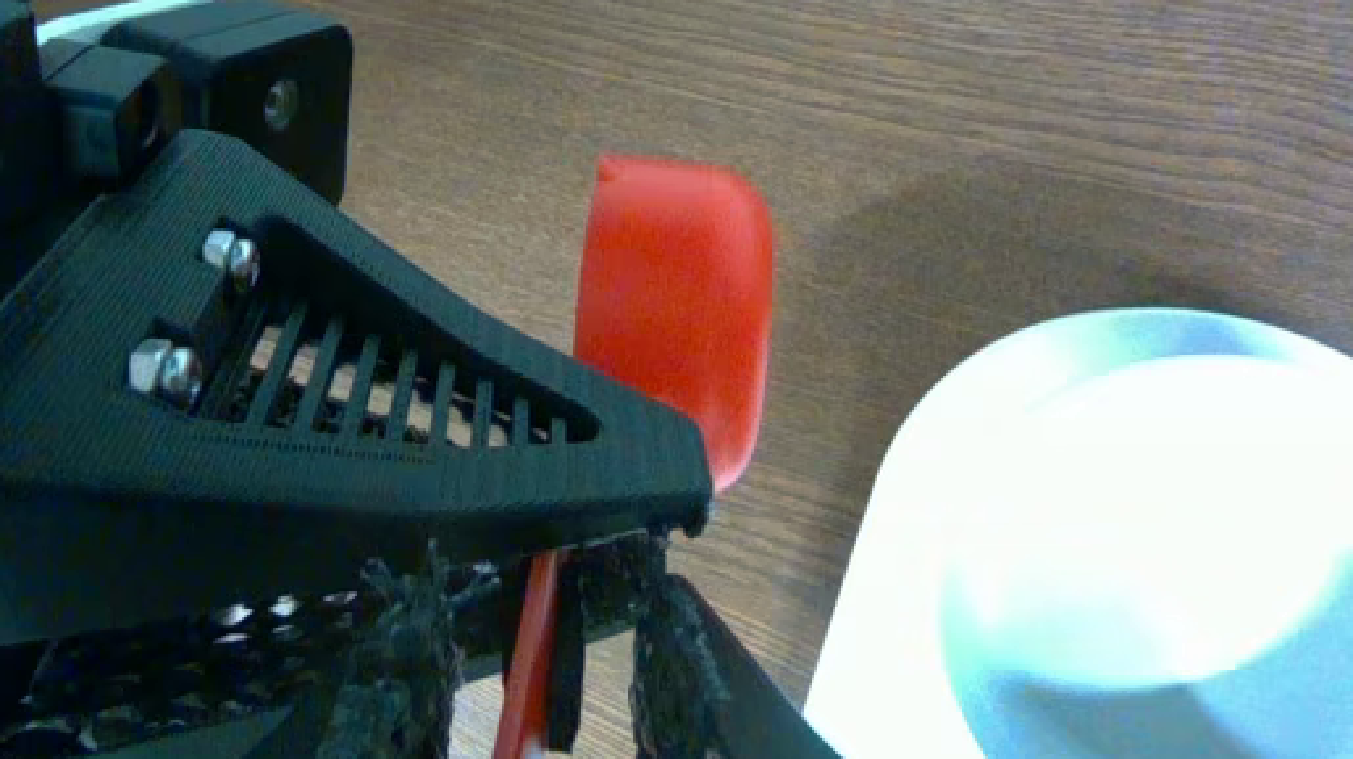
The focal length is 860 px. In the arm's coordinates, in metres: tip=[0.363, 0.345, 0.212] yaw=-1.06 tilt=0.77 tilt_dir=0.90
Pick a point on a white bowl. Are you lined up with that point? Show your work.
White bowl: pixel (1120, 602)
Where the gripper would land if lowered vertically: (563, 610)
Error right in the picture ≈ 0.092 m
Error up in the picture ≈ -0.008 m
Picture right, in the arm's axes = (cos(yaw), sin(yaw)) = (cos(-1.06), sin(-1.06)) = (0.489, -0.872)
Picture up, in the arm's axes = (-sin(yaw), cos(yaw)) = (0.872, 0.489)
Move = error right × picture right + error up × picture up = 0.092 × (0.489, -0.872) + (-0.008) × (0.872, 0.489) = (0.038, -0.084) m
Goal = tip + move = (0.363, 0.345) + (0.038, -0.084) = (0.401, 0.261) m
Distance to move = √(0.038² + (-0.084)²) = 0.092 m
Lined up (within 0.02 m)? 0.092 ≥ 0.02, so no
